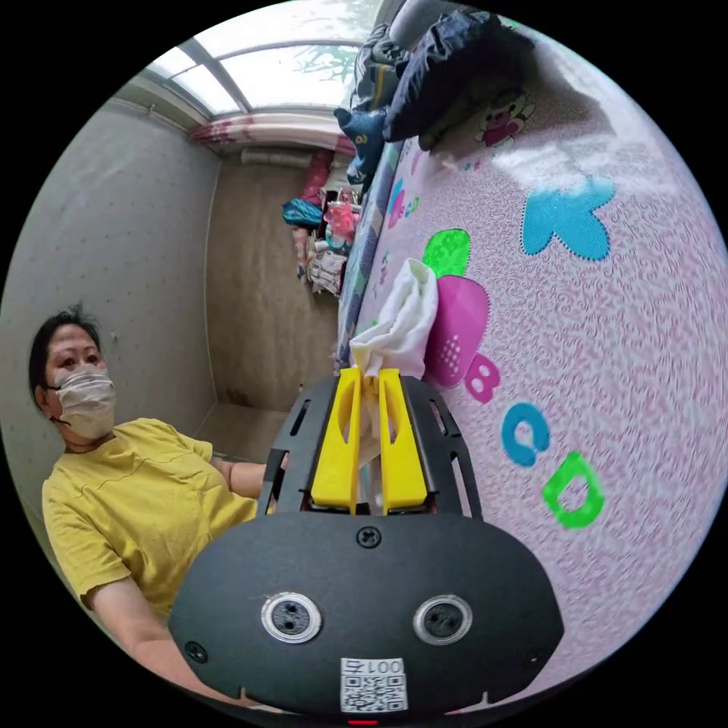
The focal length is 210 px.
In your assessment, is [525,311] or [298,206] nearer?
[525,311]

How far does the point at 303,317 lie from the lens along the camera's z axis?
11.077ft

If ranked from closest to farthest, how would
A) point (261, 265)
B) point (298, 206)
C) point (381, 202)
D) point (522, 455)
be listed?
point (522, 455)
point (381, 202)
point (298, 206)
point (261, 265)

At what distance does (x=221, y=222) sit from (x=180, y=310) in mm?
1533

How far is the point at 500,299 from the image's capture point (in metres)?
0.169

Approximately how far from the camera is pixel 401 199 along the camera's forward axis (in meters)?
0.522

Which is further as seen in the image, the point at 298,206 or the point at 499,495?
the point at 298,206

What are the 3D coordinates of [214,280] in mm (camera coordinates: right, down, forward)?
(-2579, -1548, 2902)

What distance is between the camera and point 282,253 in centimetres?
282.3

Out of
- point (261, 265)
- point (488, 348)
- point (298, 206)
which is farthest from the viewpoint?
point (261, 265)

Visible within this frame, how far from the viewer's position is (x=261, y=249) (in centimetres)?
275.0

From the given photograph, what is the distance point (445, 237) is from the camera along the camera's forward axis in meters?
0.272

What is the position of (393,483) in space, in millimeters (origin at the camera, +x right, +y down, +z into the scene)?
(9, 36, 64)

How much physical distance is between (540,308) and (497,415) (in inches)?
3.71

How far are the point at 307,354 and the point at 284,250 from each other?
70.49 inches

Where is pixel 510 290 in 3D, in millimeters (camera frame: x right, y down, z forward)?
(128, -72, 157)

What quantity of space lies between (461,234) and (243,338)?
13.137ft

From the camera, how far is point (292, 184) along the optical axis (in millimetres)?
2286

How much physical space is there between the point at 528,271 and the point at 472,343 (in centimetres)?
9.3

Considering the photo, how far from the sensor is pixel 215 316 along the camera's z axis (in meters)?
3.179

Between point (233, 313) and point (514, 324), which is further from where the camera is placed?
point (233, 313)

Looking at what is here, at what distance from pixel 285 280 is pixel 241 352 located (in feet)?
5.190

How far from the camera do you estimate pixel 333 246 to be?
1852 millimetres
